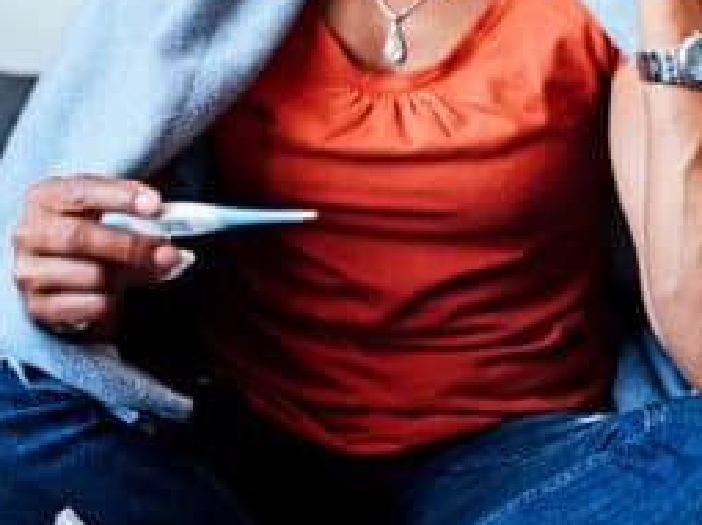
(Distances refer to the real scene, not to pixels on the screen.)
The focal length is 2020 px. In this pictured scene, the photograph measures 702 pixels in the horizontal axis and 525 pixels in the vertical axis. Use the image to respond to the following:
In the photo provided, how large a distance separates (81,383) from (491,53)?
443 mm

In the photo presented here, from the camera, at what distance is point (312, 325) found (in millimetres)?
1700

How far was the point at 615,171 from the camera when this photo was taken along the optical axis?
1.65 metres

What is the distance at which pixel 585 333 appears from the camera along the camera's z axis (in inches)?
68.2

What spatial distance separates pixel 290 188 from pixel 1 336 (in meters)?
0.28

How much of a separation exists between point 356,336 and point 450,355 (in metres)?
0.08

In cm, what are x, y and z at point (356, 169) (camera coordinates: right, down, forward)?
(0, -8, 163)

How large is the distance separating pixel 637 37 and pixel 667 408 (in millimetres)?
303

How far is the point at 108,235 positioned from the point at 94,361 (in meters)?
0.11

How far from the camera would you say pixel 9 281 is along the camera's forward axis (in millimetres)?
1511

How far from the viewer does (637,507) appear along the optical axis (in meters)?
1.39

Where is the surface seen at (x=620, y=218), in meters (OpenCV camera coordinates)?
(0.26, -0.04, 1.95)

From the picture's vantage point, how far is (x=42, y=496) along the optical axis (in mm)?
1453

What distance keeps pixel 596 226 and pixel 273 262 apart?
0.92 feet

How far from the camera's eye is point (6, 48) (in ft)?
7.91

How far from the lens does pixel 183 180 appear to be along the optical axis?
1692 mm

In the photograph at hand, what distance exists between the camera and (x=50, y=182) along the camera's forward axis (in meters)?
1.47

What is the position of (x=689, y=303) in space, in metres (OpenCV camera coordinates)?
(0.26, 0.03, 1.57)
